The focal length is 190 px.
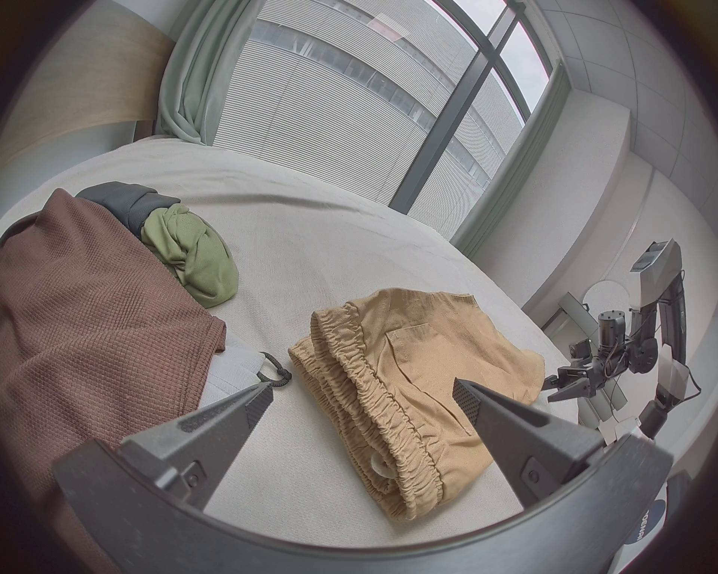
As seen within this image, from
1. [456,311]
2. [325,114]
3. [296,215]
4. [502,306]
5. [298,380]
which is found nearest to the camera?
[298,380]

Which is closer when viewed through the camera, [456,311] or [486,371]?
[486,371]

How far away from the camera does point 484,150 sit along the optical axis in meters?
1.26

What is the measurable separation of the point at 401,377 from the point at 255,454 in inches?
5.21

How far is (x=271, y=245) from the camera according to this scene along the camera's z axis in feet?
0.88

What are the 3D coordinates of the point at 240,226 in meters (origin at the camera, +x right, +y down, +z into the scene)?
(-0.183, -0.094, 0.264)

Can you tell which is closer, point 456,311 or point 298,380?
point 298,380

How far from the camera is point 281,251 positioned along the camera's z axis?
0.878 ft

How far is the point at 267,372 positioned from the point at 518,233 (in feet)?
7.41

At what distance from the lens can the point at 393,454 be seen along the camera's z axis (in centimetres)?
8.7

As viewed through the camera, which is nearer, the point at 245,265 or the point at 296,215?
the point at 245,265

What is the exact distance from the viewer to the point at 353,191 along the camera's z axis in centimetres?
123.6

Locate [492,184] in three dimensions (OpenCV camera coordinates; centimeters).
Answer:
(122.9, -94.4, 142.3)

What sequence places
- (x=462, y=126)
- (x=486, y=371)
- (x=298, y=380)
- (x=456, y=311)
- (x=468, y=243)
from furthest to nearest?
(x=468, y=243) → (x=462, y=126) → (x=456, y=311) → (x=486, y=371) → (x=298, y=380)

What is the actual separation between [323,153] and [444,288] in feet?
3.42

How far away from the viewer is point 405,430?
0.10 metres

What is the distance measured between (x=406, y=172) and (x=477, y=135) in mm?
717

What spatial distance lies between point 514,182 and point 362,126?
1.55 meters

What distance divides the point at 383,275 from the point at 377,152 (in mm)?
1154

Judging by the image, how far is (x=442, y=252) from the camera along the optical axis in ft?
2.86

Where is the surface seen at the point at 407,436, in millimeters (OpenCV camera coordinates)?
(30, 91, 98)

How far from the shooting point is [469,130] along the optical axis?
1105 millimetres

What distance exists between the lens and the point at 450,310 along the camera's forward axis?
0.33 meters
